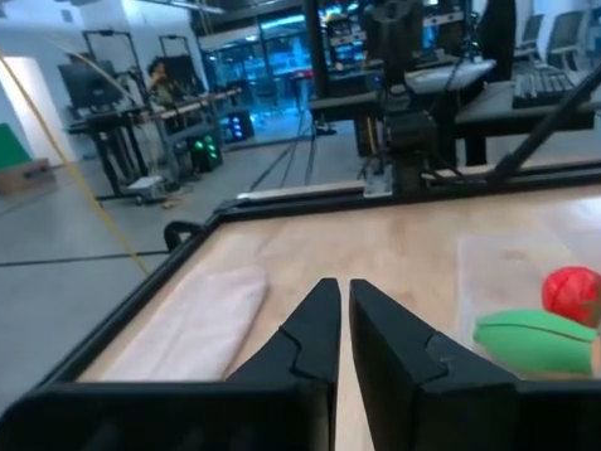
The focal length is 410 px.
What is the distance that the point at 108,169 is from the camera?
4115 mm

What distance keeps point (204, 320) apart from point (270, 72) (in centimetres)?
500.5

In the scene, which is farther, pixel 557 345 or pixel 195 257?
pixel 195 257

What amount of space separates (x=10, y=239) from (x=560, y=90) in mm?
4537

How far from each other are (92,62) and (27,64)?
130.7cm

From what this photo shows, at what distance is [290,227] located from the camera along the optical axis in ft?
2.30

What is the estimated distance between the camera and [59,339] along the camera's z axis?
6.836 ft

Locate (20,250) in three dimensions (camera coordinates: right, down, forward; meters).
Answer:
(-2.439, 0.215, 3.580)

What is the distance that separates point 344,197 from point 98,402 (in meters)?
0.72

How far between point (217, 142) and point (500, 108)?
434.2 cm

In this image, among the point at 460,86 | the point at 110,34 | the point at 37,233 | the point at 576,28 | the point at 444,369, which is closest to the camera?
the point at 444,369

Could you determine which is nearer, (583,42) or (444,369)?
(444,369)

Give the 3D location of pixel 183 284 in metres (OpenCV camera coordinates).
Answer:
(-0.152, 0.076, 0.533)

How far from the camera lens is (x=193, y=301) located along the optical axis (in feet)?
1.64

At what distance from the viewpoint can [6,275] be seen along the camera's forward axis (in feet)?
10.03

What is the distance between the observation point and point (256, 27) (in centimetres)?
496.0

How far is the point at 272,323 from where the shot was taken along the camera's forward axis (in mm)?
452

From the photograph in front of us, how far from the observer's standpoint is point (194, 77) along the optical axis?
4986mm

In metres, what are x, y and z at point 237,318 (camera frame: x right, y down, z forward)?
(-0.069, 0.102, 0.451)

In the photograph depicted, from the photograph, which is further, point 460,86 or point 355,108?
point 355,108

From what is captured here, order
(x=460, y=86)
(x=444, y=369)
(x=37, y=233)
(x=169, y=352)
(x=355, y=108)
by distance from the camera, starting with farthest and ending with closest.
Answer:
(x=37, y=233), (x=355, y=108), (x=460, y=86), (x=169, y=352), (x=444, y=369)

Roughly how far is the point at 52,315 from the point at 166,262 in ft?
7.09

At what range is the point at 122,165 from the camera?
13.709ft
